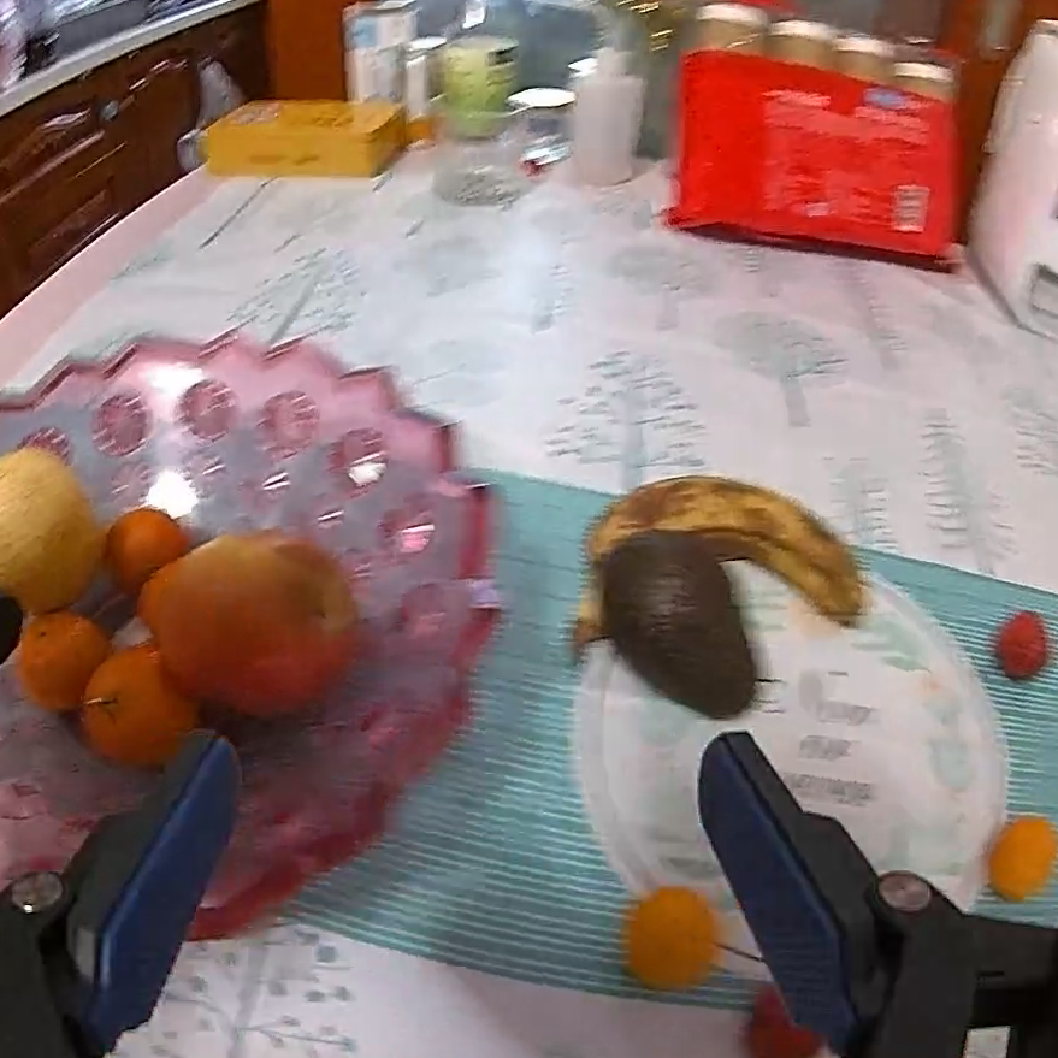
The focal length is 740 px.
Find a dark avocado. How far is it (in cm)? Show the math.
Location: (669, 603)
Endpoints: (644, 534), (705, 715)
Span in pixels = √((705 − 644)² + (715 − 534)²) = 191 px
Actual span ≈ 7.3 cm
Distance = focal length × actual span / span in pixels = 740 × 7.3 / 191 = 28.3 cm
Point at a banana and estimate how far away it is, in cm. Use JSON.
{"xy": [743, 521], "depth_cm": 31.8}
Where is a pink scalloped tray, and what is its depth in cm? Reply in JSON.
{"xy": [228, 435], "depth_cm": 33.1}
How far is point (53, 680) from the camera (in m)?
0.25
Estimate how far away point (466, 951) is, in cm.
22.4
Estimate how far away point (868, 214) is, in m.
0.52
